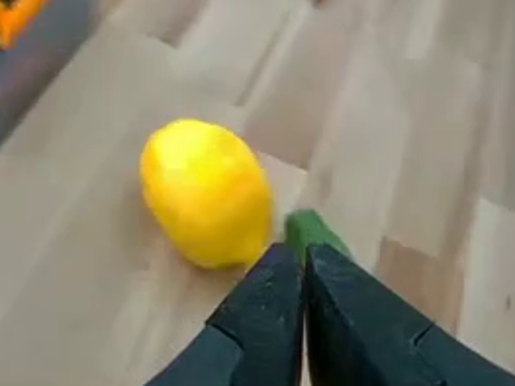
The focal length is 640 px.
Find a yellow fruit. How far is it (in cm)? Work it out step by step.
Location: (206, 194)
Endpoints: (160, 226), (259, 163)
Span in the image = √((259 − 160)² + (226 − 163)²) = 117 px
True span ≈ 4.7 cm
Depth = focal length × true span ÷ span in the image = 640 × 4.7 ÷ 117 = 25.7 cm
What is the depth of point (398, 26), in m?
0.40
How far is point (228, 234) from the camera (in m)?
0.24
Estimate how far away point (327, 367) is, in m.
0.08
